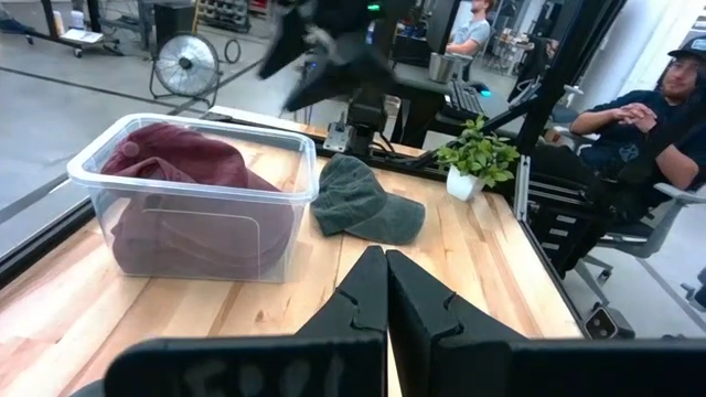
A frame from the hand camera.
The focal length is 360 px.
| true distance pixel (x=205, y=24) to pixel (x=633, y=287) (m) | 4.73 |
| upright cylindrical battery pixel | not in this picture |
